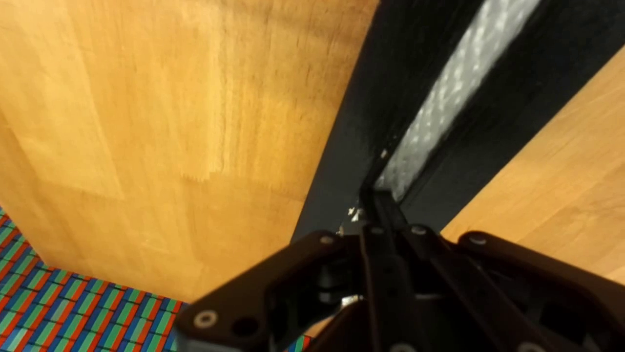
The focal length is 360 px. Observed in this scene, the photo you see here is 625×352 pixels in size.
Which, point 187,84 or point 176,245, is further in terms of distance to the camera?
point 176,245

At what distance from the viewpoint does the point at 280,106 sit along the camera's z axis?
0.209 meters

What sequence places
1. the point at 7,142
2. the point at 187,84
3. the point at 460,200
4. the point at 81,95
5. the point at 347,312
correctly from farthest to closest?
the point at 7,142 → the point at 81,95 → the point at 187,84 → the point at 460,200 → the point at 347,312

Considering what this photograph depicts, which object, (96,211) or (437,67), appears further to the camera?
(96,211)

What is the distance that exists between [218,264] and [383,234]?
0.295 m

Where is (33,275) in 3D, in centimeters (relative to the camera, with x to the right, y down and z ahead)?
(-57.9, 20.2, 74.0)

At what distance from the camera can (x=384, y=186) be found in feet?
0.533

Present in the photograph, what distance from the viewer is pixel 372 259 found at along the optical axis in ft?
0.335

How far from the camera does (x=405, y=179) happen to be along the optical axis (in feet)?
0.517

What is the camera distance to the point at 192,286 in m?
0.437

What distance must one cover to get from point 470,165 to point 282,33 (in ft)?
0.352

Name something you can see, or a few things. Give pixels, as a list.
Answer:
- rope (451, 92)

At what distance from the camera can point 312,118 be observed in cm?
21.2

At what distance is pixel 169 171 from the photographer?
0.905ft

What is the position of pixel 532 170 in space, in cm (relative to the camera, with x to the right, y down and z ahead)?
(12.8, -0.5, 21.0)

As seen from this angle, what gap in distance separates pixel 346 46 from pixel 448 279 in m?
0.123

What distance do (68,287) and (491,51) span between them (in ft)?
2.895

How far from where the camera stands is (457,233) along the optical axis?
0.267 metres
